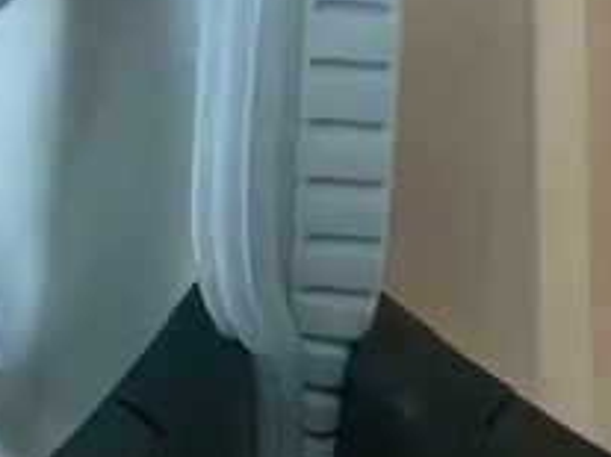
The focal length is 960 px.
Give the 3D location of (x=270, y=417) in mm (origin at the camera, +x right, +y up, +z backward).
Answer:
(-3, -16, -84)

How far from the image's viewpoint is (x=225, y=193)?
0.267ft

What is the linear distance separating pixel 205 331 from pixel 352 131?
22 millimetres

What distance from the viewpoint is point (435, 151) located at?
0.169 meters

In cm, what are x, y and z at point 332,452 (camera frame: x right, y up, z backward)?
(0.2, -2.0, -8.9)

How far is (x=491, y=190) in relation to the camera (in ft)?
0.523

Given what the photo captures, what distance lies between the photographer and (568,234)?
0.507 feet

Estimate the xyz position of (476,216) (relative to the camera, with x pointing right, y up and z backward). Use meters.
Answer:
(0.028, 0.002, -0.162)

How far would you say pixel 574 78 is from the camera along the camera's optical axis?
15.8 cm

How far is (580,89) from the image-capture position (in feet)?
0.520

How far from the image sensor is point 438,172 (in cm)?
16.9

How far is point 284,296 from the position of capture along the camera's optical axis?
83mm

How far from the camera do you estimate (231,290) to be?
82mm
